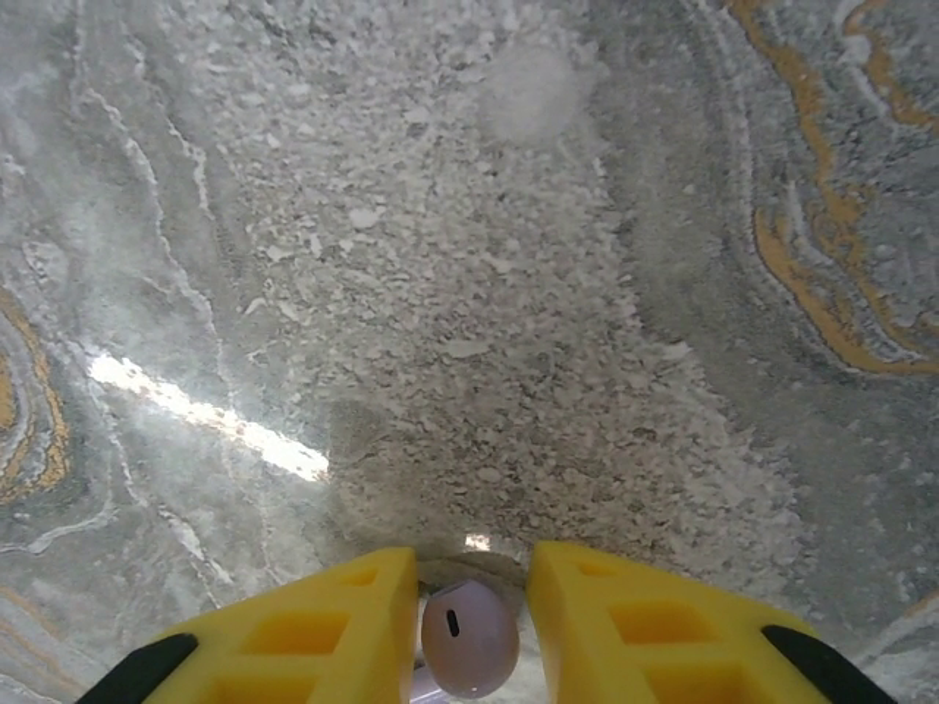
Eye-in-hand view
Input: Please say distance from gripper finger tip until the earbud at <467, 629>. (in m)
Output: 0.009m
